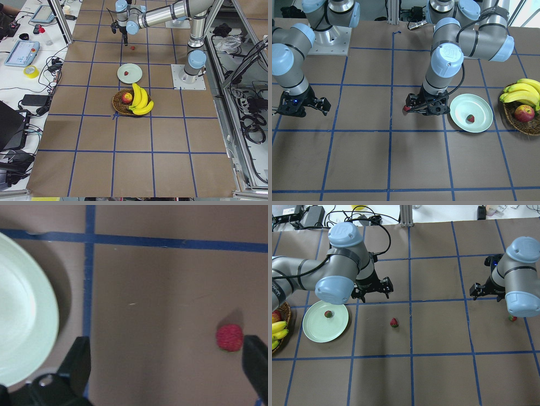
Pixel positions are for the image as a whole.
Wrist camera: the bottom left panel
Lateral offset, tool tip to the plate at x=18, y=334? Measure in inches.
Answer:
6.3 in left, roughly.
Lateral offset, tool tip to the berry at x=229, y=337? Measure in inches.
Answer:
3.1 in right, roughly.
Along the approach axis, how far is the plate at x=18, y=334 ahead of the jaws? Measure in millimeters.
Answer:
119 mm from the fingertips.
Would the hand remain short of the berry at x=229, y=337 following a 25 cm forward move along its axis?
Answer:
no
